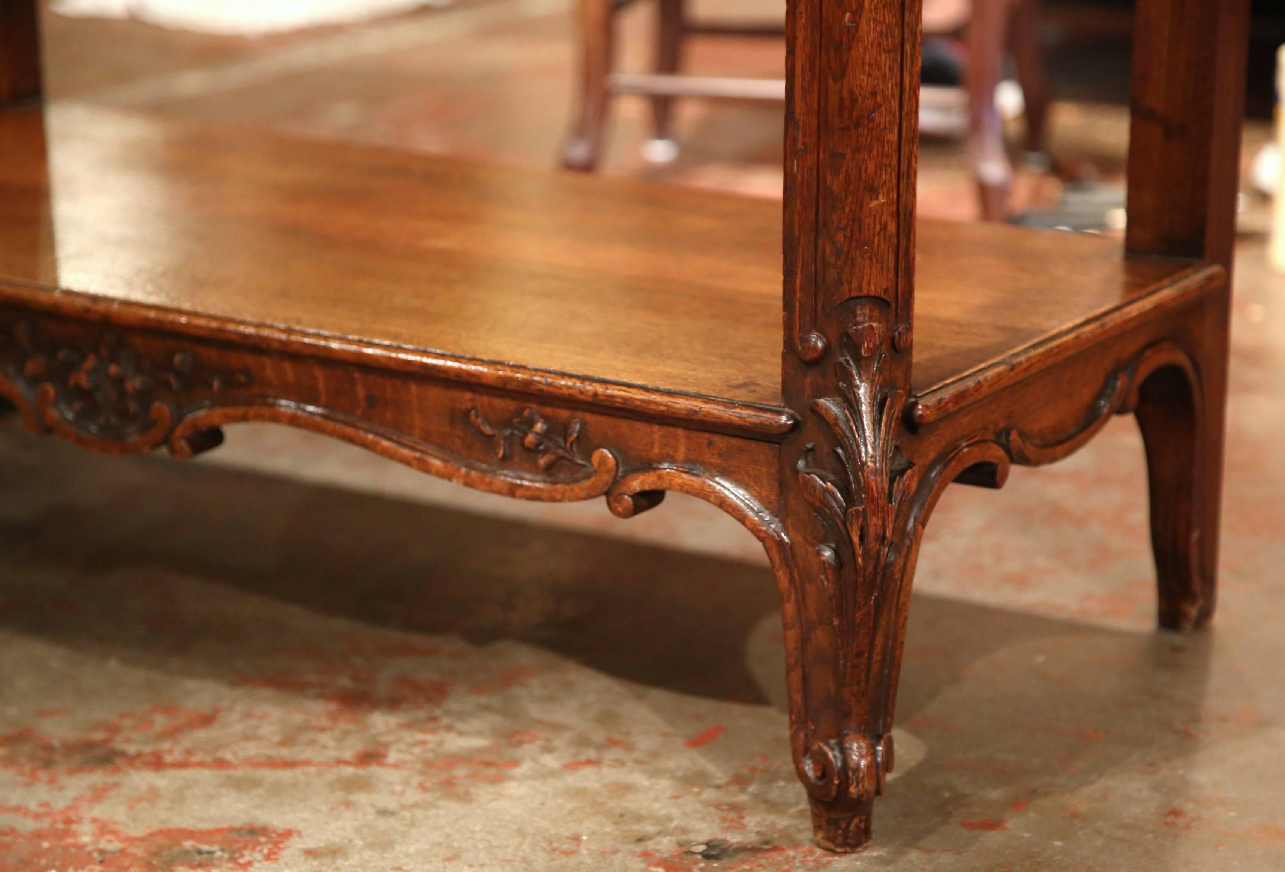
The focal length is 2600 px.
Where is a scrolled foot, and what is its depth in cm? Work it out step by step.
Pixel: (846, 787)
Endpoints: (830, 850), (860, 733)
Apparent size = √((860 - 830)² + (850 - 733)²) = 121 px
Actual size ≈ 6.5 cm
Distance from the camera = focal length × actual size / apparent size = 2600 × 6.5 / 121 = 139.7 cm
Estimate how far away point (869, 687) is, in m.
1.386
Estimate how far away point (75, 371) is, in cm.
157.4
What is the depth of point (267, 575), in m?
1.827
